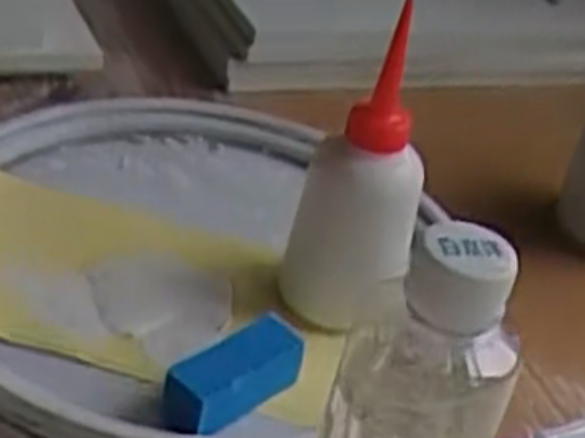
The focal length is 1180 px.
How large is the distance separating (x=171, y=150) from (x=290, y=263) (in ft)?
0.485

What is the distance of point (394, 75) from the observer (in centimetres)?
55.0

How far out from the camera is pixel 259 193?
2.285 ft

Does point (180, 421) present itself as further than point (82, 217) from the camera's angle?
No

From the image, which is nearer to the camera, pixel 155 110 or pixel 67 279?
pixel 67 279

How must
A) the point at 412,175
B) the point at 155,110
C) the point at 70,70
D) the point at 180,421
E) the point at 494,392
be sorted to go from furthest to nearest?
the point at 70,70 > the point at 155,110 > the point at 412,175 > the point at 180,421 > the point at 494,392

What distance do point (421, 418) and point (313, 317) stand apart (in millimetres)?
225

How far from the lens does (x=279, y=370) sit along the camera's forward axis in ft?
1.705

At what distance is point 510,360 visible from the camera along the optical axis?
383 millimetres

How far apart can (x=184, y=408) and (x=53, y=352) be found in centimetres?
8.3

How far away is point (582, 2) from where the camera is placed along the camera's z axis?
3.090 ft

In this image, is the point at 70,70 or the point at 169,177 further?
the point at 70,70

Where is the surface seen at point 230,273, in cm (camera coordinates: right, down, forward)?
(-3.2, 2.8, 60.5)

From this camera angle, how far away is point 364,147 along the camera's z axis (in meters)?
0.563

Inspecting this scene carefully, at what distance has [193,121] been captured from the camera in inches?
27.81

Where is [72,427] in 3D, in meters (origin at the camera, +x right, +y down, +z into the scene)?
(-0.091, 0.086, 0.488)

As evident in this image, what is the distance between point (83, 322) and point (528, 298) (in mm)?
264

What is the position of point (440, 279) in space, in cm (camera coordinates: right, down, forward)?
(4.6, 1.9, 36.4)

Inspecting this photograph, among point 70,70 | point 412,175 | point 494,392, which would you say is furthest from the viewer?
point 70,70

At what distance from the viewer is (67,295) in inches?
22.26

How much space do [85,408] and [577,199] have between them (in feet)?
1.140

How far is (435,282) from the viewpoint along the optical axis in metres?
0.367

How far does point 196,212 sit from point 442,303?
1.153 ft
